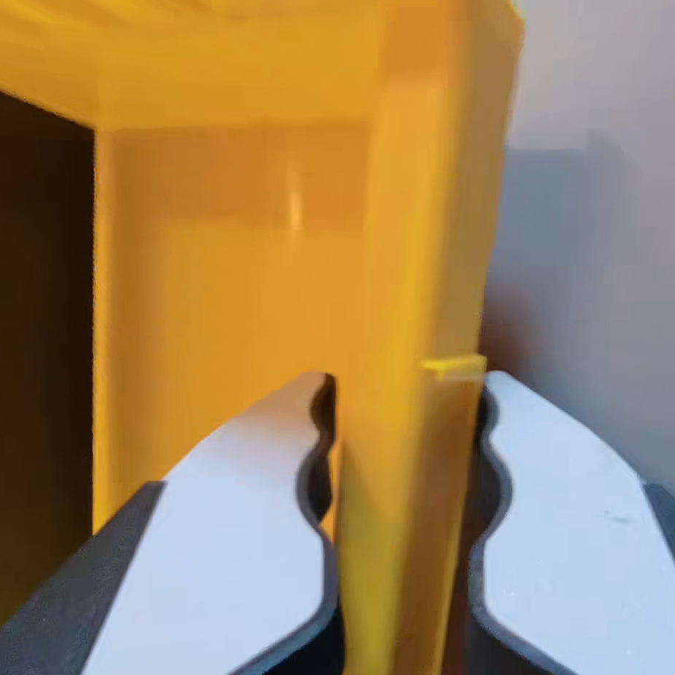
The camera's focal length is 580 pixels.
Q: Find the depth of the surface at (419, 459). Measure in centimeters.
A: approx. 10.2 centimeters
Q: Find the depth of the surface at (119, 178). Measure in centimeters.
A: approx. 19.8 centimeters
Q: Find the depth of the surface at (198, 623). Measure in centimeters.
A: approx. 6.9 centimeters
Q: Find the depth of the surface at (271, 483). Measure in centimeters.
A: approx. 9.2 centimeters
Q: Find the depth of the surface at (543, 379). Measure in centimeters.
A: approx. 13.5 centimeters
